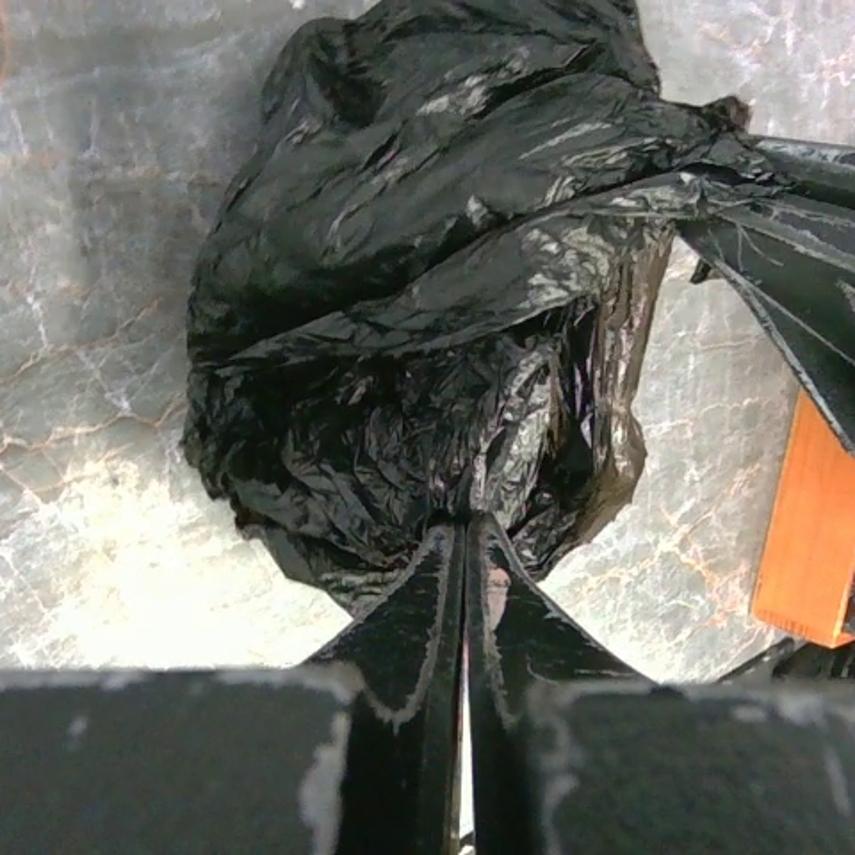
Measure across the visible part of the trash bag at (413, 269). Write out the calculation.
Actual size: about 9.4 cm
Edges: (232, 184), (638, 375)
Apparent size = sqrt((638 - 232)^2 + (375 - 184)^2) = 449 px
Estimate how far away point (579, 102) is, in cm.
13.5
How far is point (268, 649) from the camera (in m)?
0.229
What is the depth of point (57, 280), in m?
0.171
